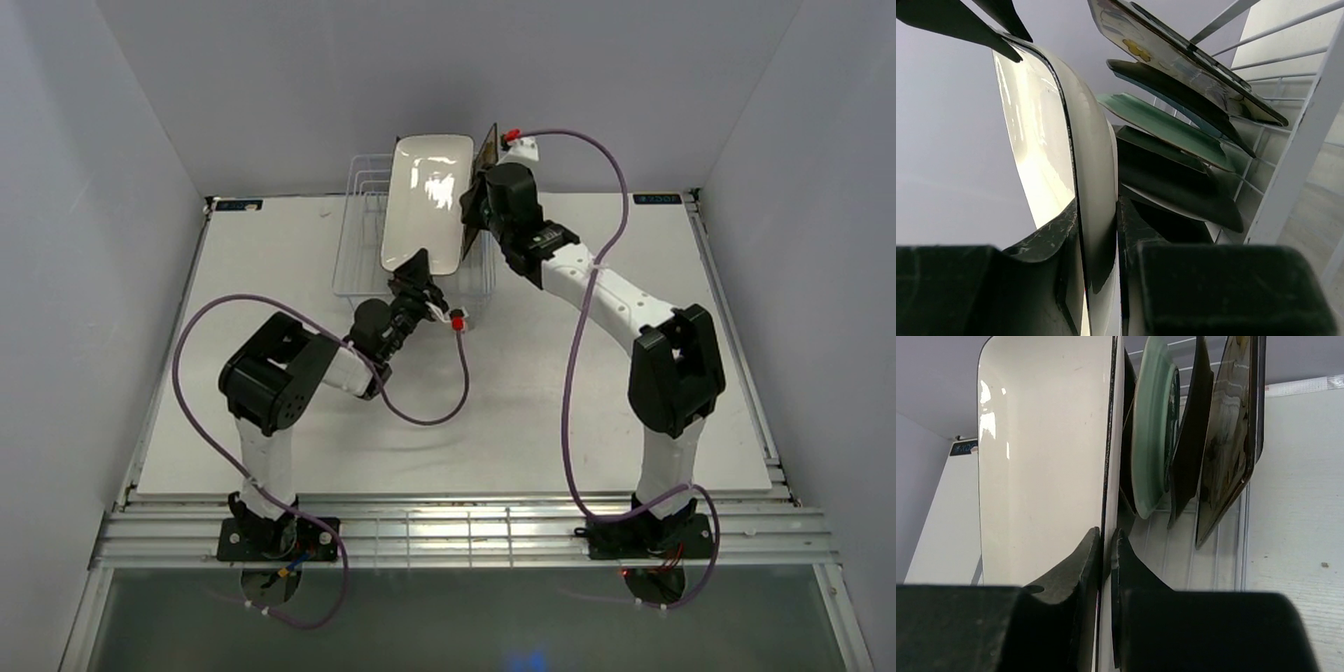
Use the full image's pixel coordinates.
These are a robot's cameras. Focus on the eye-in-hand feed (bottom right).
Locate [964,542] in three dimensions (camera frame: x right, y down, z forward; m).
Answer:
(-0.293, 0.072, 0.549)

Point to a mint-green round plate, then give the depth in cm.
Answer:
(1151, 448), 25.8 cm

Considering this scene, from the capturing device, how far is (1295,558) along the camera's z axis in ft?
1.040

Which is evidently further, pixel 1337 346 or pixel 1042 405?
pixel 1337 346

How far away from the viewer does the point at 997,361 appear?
21.5 centimetres

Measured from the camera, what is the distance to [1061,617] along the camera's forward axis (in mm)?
47

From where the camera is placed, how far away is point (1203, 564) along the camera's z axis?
0.355m

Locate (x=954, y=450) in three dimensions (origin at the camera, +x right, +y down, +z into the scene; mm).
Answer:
(-378, -122, 665)

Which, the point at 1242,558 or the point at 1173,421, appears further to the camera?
the point at 1242,558

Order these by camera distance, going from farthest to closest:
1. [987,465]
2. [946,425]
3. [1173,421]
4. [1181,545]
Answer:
[946,425] → [1181,545] → [1173,421] → [987,465]

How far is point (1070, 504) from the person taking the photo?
203 millimetres

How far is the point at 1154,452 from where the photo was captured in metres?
0.263

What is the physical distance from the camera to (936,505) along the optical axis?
0.625 m

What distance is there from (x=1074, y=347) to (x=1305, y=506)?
0.975 ft

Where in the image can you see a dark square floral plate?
(1230, 432)

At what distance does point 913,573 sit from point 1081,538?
22.13 inches

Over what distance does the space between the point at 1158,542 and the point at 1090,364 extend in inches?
10.01

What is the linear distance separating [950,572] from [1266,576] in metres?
0.526

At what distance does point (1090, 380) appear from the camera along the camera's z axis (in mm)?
192
